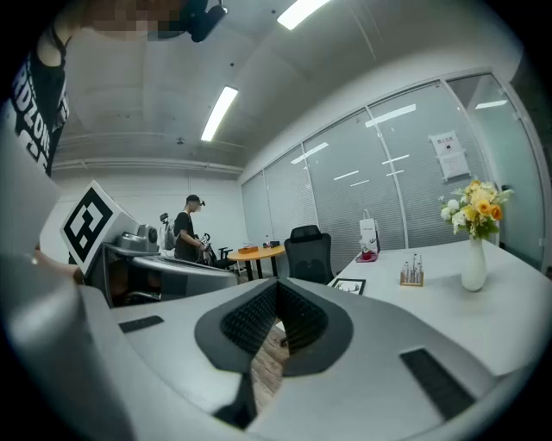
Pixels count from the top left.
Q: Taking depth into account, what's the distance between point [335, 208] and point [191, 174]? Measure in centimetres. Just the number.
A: 366.0
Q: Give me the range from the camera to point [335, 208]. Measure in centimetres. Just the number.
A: 172.5
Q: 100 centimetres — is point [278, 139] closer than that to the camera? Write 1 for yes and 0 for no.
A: 0
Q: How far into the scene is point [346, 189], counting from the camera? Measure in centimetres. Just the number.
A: 158.3
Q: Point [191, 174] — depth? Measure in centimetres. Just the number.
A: 313.6
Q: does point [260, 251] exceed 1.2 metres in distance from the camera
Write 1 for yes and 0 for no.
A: 1
